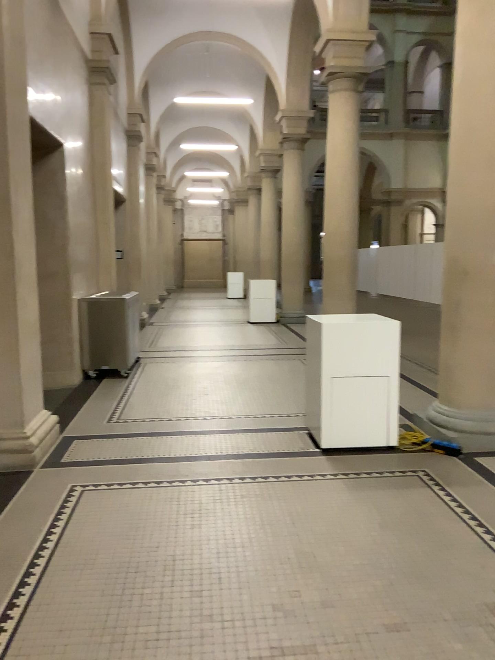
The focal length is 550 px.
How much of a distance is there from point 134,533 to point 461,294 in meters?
2.96

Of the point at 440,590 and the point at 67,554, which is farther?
the point at 67,554

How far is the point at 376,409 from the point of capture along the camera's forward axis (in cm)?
421

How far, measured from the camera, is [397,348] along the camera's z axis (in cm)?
417

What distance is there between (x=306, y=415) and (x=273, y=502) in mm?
1551

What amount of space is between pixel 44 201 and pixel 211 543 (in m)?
3.11

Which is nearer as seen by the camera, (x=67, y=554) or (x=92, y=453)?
(x=67, y=554)

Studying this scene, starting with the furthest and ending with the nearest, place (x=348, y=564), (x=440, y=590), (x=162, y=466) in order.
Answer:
(x=162, y=466)
(x=348, y=564)
(x=440, y=590)

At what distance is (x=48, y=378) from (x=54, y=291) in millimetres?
786

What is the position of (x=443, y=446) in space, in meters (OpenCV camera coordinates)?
(1.50, 0.91, 4.22)

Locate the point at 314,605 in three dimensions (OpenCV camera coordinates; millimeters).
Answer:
(281, 1184, 2338)

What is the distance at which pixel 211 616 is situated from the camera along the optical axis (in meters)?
2.27

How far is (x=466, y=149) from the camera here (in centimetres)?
416

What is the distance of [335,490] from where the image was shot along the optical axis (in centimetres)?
350

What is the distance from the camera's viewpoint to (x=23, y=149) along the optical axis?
12.8 ft

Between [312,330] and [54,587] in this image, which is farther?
[312,330]

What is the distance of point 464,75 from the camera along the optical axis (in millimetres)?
4105

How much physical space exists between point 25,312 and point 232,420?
1928 millimetres

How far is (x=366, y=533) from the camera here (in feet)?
9.64

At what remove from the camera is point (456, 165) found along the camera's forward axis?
4223 mm

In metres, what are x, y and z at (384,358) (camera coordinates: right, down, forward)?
(1.03, 0.23, 4.16)

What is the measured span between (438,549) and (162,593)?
1389 millimetres

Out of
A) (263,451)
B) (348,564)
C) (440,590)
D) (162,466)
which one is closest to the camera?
(440,590)
